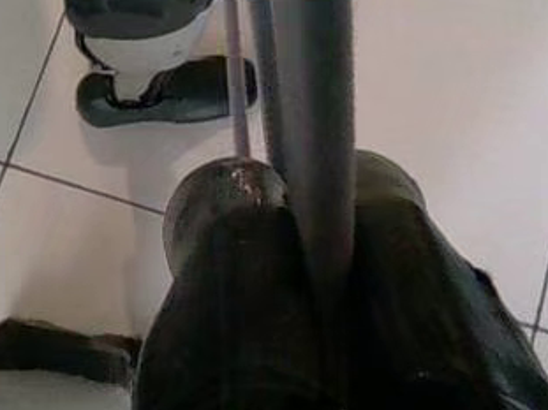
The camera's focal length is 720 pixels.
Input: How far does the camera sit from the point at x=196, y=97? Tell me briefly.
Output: 66.5 cm, roughly.
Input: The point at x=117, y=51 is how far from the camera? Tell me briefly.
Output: I'd estimate 45.4 cm.
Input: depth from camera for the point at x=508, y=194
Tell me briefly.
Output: Roughly 69.9 cm.
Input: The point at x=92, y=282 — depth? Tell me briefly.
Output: The point at x=92, y=282 sits about 68.8 cm away.
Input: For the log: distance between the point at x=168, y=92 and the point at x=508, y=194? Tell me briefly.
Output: About 33.9 cm.
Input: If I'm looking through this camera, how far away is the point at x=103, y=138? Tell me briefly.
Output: About 70.0 cm.
